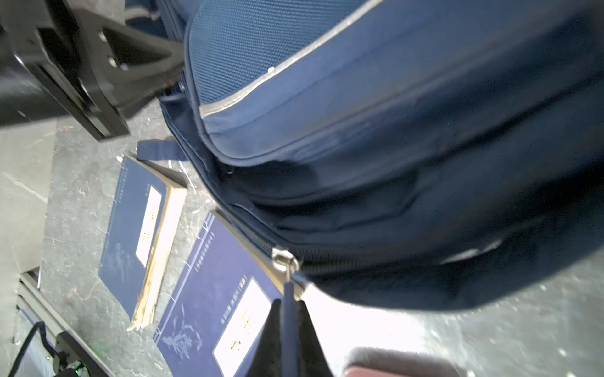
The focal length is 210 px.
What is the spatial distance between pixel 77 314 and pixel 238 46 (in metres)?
0.52

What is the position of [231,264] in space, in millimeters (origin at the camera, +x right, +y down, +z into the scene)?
(-60, 73, 215)

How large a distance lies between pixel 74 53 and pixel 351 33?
193 mm

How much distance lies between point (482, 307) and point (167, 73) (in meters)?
0.30

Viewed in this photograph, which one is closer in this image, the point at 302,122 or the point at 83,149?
the point at 302,122

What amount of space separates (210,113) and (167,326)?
261 mm

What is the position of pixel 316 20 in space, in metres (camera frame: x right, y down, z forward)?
(0.013, -0.080, 0.107)

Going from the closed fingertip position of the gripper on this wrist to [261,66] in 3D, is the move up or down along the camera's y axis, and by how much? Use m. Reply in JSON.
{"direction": "up", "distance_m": 0.118}

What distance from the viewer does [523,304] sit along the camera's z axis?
0.14 metres

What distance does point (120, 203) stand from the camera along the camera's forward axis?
306 millimetres

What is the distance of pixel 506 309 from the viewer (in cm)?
14.0

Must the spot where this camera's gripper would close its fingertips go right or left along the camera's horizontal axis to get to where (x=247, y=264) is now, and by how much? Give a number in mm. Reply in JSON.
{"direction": "left", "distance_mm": 40}

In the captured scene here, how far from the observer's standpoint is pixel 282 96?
0.12 m

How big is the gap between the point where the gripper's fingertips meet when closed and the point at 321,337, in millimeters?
126

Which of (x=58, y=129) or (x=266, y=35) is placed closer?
(x=266, y=35)

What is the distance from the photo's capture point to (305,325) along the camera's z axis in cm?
7.4

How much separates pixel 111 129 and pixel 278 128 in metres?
0.16

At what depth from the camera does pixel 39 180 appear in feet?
1.48

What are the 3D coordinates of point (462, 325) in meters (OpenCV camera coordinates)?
(0.123, 0.091, 0.150)

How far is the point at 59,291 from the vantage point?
40.4cm

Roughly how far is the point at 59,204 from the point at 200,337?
0.41 m

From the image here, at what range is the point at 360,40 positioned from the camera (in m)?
0.10

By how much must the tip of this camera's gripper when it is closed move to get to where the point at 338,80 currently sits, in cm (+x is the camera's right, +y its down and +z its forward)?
(2.5, -10.1, 1.2)

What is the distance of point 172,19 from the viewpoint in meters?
0.22

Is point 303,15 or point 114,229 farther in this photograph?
point 114,229

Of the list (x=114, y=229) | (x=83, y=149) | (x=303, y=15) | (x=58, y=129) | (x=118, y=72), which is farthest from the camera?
(x=58, y=129)

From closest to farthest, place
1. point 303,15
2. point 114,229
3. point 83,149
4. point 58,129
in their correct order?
point 303,15
point 114,229
point 83,149
point 58,129
